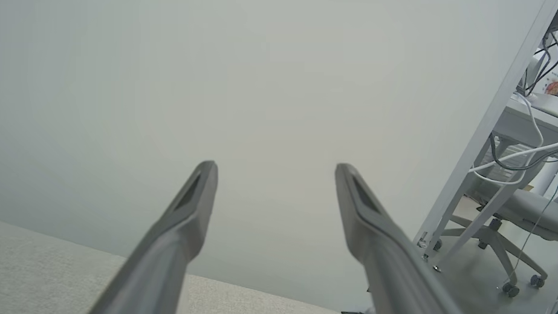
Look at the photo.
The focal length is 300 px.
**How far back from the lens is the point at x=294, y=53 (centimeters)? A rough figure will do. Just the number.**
43

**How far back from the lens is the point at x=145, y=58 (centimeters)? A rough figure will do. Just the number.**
42

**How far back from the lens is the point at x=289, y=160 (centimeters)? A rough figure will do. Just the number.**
49

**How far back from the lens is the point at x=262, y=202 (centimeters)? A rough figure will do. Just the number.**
52

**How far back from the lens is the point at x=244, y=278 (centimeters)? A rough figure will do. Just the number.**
58

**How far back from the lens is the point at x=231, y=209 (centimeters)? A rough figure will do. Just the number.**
52

